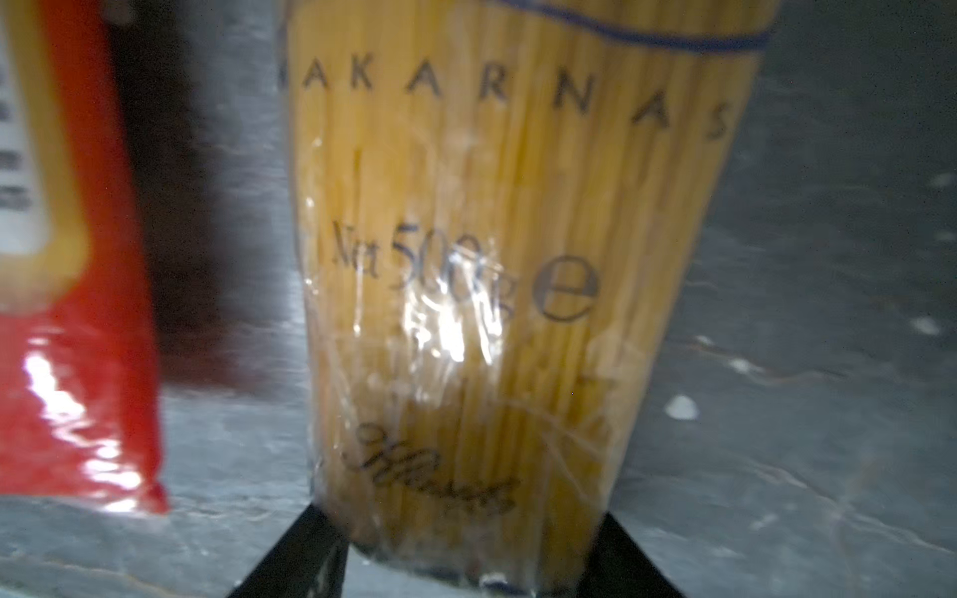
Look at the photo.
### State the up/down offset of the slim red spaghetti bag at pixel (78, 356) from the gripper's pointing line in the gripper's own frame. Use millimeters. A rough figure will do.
52 millimetres up

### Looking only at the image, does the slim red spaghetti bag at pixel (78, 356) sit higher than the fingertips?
yes

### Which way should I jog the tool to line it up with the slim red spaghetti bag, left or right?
left

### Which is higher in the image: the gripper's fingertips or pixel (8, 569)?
the gripper's fingertips

